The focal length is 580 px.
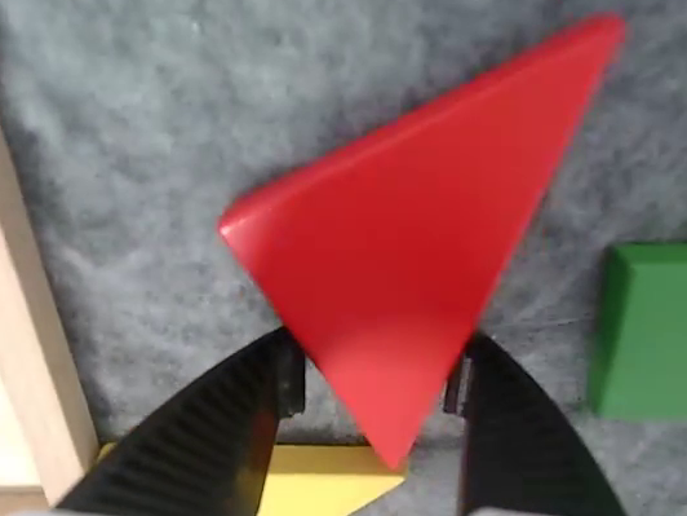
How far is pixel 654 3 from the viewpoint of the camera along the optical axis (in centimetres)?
8.7

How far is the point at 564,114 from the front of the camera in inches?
3.41

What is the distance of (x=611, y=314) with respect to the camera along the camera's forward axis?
11.0cm

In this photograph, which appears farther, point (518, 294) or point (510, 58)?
point (518, 294)

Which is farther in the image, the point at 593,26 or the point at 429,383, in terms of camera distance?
the point at 429,383

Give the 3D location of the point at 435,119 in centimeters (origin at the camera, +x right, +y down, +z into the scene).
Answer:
(1.4, -2.1, 8.7)

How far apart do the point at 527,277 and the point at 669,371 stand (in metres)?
0.031

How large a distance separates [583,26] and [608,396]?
2.73 inches

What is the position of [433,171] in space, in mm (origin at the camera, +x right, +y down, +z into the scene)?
(14, -13, 91)

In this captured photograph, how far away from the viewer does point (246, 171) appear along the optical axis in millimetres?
102

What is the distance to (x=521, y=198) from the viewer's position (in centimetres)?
9.4

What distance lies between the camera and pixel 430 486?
144 mm

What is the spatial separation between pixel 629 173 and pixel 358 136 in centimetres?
4.6

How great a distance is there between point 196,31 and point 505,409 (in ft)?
0.256

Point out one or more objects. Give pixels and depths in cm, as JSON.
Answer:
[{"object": "red triangle", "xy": [415, 238], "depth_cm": 9.8}, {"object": "yellow triangle", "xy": [310, 490], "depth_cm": 13.4}]

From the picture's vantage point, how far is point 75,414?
0.407 ft

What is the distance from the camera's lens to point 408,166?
0.299 feet
